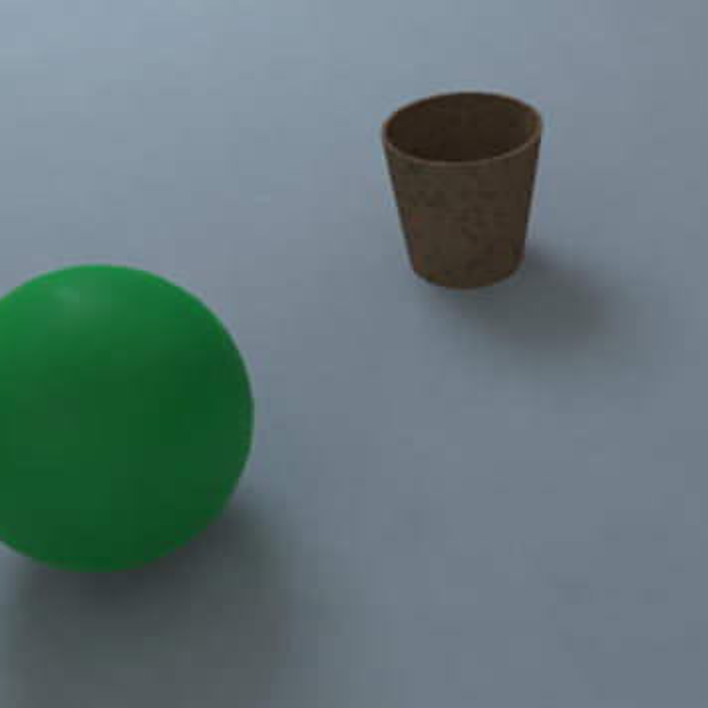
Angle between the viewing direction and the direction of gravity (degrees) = 52
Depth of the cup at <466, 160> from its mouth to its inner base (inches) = 1.6
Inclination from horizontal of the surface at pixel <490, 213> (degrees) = 83
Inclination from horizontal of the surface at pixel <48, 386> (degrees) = 36
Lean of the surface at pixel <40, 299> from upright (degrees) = 81
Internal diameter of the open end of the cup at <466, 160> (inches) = 1.7
